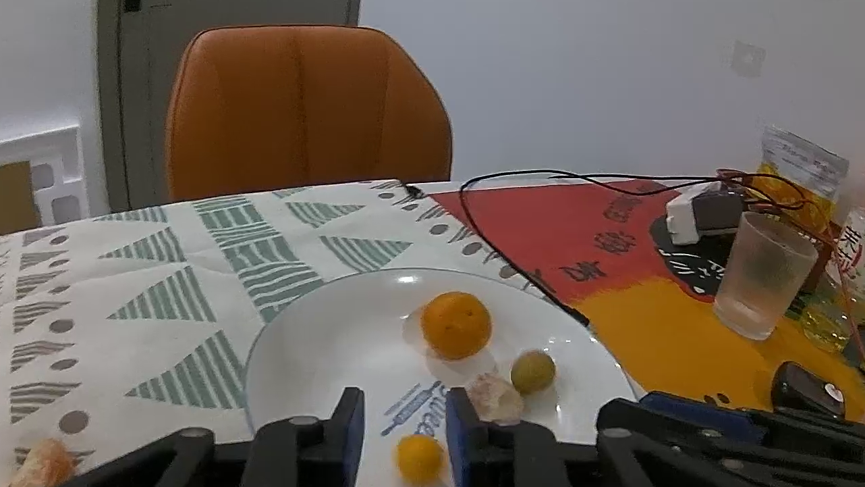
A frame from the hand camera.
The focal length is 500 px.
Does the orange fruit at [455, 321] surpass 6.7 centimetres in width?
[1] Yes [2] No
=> 2
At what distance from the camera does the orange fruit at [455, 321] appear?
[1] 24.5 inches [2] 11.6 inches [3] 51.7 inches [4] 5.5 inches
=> 2
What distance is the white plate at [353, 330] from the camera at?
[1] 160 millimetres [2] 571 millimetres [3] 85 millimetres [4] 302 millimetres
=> 4
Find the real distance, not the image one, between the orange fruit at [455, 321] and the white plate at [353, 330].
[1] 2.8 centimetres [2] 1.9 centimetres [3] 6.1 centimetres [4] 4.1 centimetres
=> 3
